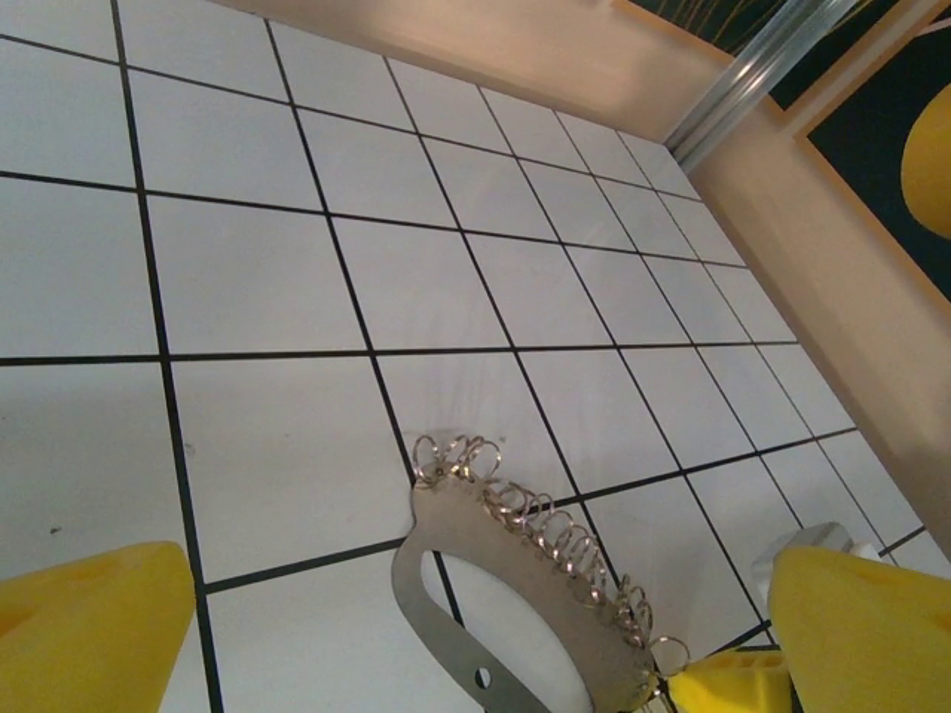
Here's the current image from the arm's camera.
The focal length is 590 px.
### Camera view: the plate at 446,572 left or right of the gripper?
Left.

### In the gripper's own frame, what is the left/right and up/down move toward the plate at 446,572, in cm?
1.4 centimetres left and 13.2 centimetres down.

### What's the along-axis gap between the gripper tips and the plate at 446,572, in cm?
12.6 centimetres.

